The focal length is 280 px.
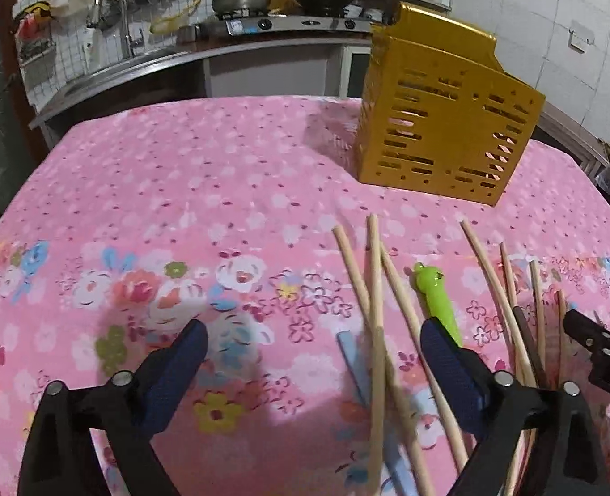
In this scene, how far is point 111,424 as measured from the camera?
45mm

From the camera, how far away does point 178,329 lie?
141mm

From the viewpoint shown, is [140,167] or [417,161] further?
[140,167]

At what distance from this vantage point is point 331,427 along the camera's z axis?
0.114m

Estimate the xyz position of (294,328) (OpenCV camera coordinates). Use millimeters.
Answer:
(-6, 44, 148)

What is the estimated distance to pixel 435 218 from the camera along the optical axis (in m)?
0.212

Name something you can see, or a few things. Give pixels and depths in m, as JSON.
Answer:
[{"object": "blue spatula", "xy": [360, 373], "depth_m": 0.133}, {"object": "tablecloth", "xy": [180, 212], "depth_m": 0.199}, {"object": "wooden chopsticks", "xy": [373, 319], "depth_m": 0.149}]

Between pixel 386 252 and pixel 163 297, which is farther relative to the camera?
pixel 386 252

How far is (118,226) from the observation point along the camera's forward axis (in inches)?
7.29

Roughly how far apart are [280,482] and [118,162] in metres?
0.321

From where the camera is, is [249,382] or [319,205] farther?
[319,205]

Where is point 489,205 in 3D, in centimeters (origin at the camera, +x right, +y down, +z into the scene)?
(18.8, -4.4, 23.4)

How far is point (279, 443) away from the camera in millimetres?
108

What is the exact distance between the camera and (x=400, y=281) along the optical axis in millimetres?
167

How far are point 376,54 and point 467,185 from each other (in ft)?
0.471

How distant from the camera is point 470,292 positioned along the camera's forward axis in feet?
0.546

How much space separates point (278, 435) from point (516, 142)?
11.06 inches
